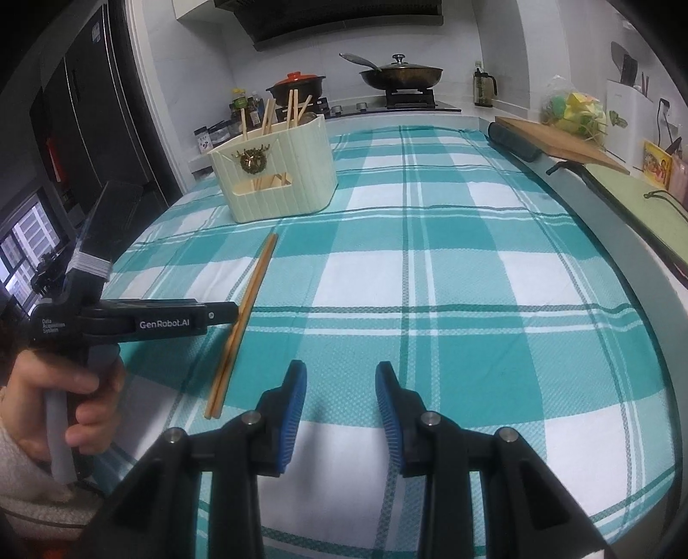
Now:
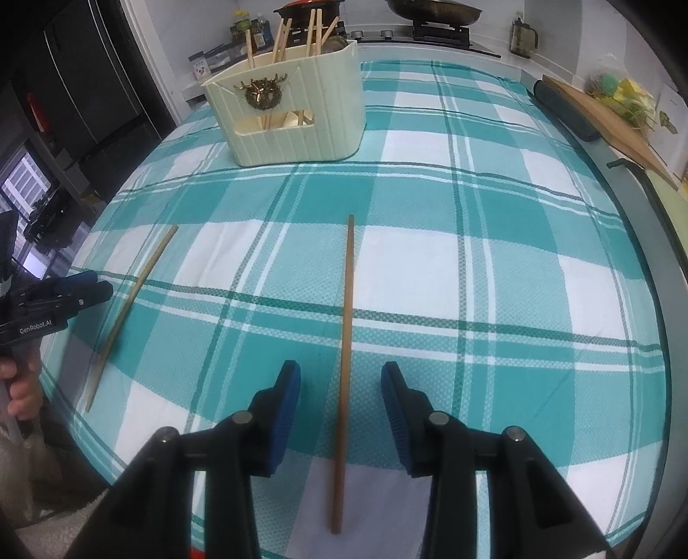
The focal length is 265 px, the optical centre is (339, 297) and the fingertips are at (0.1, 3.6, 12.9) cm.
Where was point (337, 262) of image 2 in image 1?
[306, 279]
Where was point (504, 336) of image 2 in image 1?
[445, 313]
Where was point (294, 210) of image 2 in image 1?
[276, 249]
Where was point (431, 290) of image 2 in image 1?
[378, 288]
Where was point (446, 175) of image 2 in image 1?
[398, 212]
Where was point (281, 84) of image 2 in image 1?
[265, 152]
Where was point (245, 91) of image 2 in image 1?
[240, 159]
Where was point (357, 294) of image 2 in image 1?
[319, 297]
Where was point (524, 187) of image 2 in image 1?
[467, 210]
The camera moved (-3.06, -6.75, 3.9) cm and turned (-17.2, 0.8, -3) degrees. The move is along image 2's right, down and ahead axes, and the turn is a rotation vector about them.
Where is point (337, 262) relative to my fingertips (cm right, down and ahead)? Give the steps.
Match in image 1: (306, 279)
Lens distortion: small
Corrected for the turn = (306, 279) rotated by (17.2, -0.8, 3) degrees = (303, 193)
Shift in y = 193 - 262 = -69 px
Pixels from centre = 193 - 297 = -104 px
Depth = (focal length * move down - pixels from centre * move ahead) / shift = (265 * (-6.75) - (-104) * 3.9) / (-69) = (-1788.75 - (-405.6)) / (-69) = -1383.15 / (-69) = 20.0 cm
Right of the camera = (x - centre x) * depth / focal length = (337 - 339) * 20.0 / 265 = -0.2 cm
Down from the camera = (y - centre y) * depth / focal length = (262 - 297) * 20.0 / 265 = -2.6 cm
Offset = (right, down, depth) - fingertips = (-0.2, -2.6, 20.0) - (0.1, 3.6, 12.9) = (-0.3, -6.2, 7.1) cm
Between the fingers? no
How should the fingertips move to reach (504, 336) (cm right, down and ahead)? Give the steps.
Match in image 1: (445, 313)
Lens distortion: large, but it has little effect on this depth
Corrected for the turn = (445, 313) rotated by (17.2, -0.8, 3) degrees = (444, 238)
Shift in y = 238 - 336 = -98 px
Pixels from centre = 238 - 297 = -59 px
Depth = (focal length * move down - pixels from centre * move ahead) / shift = (265 * (-6.75) - (-59) * 3.9) / (-98) = (-1788.75 - (-230.1)) / (-98) = -1558.65 / (-98) = 15.9 cm
Right of the camera: about 11.7 cm
Down from the camera: about 2.8 cm
Offset = (right, down, depth) - fingertips = (11.7, 2.8, 15.9) - (0.1, 3.6, 12.9) = (11.6, -0.8, 3.0) cm
Between the fingers? no
